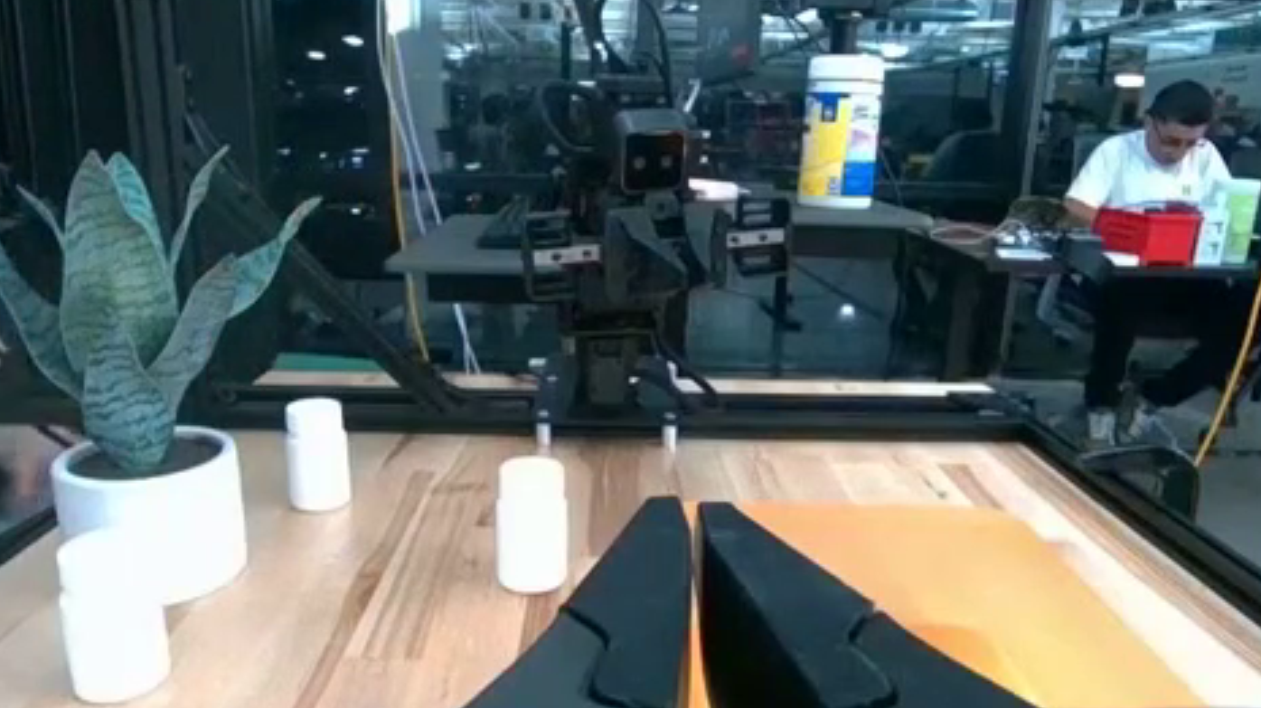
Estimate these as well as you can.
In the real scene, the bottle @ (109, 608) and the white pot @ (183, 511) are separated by 9.3 centimetres, point to point.
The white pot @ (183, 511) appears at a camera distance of 47.9 centimetres.
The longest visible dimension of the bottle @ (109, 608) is 8.1 centimetres.
